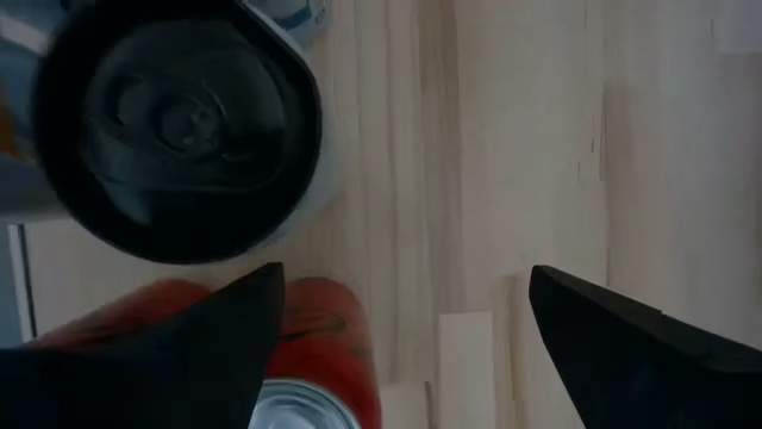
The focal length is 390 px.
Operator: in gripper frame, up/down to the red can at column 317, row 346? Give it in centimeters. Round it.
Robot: Down: 3 centimetres
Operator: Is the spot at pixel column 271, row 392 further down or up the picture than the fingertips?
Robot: Down
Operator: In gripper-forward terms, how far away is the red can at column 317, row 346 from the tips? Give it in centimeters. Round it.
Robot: 1 centimetre
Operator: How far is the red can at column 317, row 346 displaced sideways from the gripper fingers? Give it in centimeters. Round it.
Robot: Left: 3 centimetres
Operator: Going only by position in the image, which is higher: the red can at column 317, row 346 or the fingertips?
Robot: The fingertips
